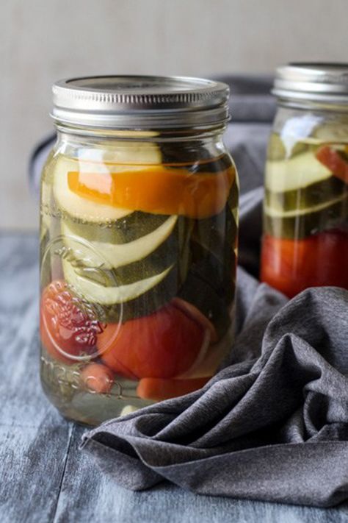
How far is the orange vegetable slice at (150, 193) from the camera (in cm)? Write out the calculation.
Opposite edges: (69, 188), (230, 192)
Physical size ≈ 7.8 cm
Size in the image = √((230 - 69)² + (192 - 188)²) = 161 px
Focal length ≈ 1310 px
Depth = focal length × physical size / size in the image = 1310 × 7.8 / 161 = 63.5 cm
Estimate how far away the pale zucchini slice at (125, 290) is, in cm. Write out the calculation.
Opposite edges: (62, 264), (170, 270)
Physical size ≈ 5.3 cm
Size in the image = √((170 - 62)² + (270 - 264)²) = 108 px
Depth = focal length × physical size / size in the image = 1310 × 5.3 / 108 = 64.3 cm
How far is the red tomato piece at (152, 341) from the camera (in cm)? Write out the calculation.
Opposite edges: (102, 361), (209, 325)
Physical size ≈ 5.6 cm
Size in the image = √((209 - 102)² + (361 - 325)²) = 113 px
Depth = focal length × physical size / size in the image = 1310 × 5.6 / 113 = 64.9 cm
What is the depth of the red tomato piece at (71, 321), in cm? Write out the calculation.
Opposite edges: (61, 281), (61, 360)
Physical size ≈ 4.0 cm
Size in the image = 360 - 281 = 79 px
Depth = focal length × physical size / size in the image = 1310 × 4.0 / 79 = 66.3 cm
